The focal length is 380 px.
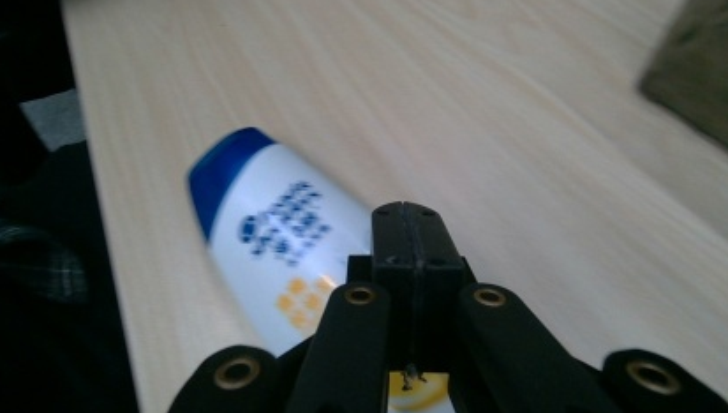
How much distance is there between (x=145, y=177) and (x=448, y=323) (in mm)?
191

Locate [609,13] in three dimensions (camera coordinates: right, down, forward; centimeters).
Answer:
(14.0, -11.0, 21.6)

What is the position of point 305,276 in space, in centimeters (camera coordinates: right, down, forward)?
(-2.0, 2.4, 13.0)

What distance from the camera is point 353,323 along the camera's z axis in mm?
63

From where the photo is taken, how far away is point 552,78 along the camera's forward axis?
199 mm

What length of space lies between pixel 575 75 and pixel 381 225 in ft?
0.548

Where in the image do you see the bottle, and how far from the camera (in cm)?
(274, 239), 13.7 cm

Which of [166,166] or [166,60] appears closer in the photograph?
[166,166]

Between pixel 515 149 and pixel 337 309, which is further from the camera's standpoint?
pixel 515 149

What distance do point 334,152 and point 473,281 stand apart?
129 millimetres

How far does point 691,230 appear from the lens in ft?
0.492

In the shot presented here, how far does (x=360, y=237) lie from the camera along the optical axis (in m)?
0.130

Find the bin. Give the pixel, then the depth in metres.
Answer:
[697, 64], 0.156 metres

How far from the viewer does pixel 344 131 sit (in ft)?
0.661

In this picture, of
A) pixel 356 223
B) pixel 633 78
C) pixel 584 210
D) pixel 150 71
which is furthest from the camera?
pixel 150 71

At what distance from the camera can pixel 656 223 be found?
0.504ft

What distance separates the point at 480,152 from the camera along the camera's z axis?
0.183 metres

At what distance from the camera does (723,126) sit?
0.158 m

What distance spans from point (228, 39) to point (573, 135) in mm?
219
